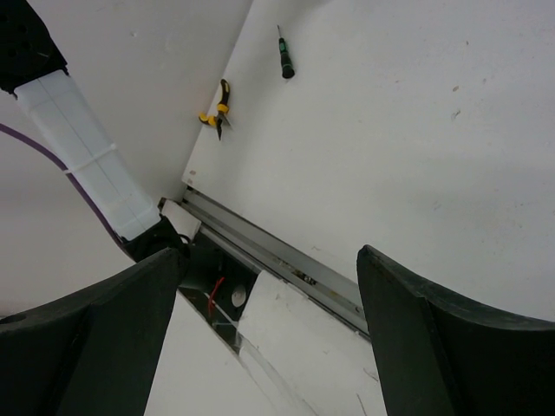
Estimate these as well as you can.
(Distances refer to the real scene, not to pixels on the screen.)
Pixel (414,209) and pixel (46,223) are 25.3 in apart.
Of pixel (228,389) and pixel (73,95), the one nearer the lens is pixel (73,95).
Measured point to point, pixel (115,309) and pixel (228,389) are 15.9 in apart.
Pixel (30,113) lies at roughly 13.1 in from the camera.
